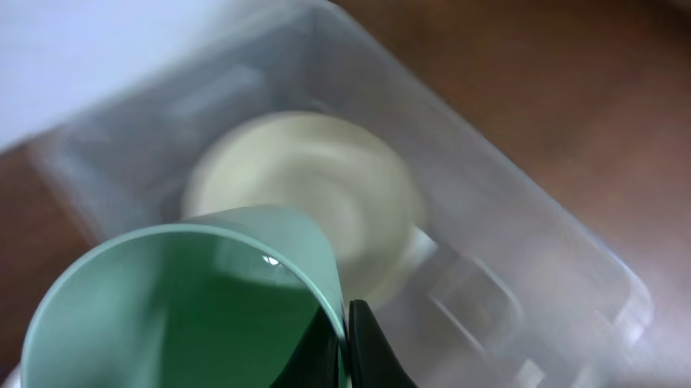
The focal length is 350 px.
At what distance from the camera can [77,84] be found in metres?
0.402

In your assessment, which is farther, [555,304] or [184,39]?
[184,39]

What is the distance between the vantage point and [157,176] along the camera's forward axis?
1.287 ft

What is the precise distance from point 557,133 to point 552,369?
0.975 feet

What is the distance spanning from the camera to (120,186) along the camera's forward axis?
1.265ft

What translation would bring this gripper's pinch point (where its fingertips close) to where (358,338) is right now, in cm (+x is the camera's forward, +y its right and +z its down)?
(-2.5, 0.3, -0.5)

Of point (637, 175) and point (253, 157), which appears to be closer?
point (253, 157)

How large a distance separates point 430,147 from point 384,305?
0.204 metres

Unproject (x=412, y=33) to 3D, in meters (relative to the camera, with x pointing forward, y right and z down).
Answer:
(0.520, 0.098, -0.240)

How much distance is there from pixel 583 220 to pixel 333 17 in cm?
43.6

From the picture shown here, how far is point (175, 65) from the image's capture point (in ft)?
1.494

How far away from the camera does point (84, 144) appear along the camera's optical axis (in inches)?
15.79

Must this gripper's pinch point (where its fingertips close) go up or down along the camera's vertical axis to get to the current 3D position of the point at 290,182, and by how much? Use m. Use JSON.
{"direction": "up", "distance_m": 0.047}

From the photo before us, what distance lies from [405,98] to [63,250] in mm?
429

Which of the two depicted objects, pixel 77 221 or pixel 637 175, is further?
pixel 637 175

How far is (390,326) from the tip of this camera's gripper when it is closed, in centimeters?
27.9

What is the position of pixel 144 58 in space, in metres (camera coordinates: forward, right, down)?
(0.438, -0.256, -0.172)

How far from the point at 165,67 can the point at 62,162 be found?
0.547ft

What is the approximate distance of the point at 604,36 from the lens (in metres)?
0.559

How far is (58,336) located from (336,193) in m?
0.290

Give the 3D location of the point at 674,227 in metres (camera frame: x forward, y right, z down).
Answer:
(0.430, 0.405, 0.041)

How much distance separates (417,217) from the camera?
40.3 cm

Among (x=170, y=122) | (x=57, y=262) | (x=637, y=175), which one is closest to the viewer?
(x=57, y=262)

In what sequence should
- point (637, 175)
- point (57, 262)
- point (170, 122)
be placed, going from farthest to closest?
point (637, 175) > point (170, 122) > point (57, 262)

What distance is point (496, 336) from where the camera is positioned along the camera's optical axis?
0.358 meters

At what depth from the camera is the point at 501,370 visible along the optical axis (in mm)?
346

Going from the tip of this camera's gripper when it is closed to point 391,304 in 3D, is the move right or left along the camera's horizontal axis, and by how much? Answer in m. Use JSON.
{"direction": "right", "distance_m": 0.047}
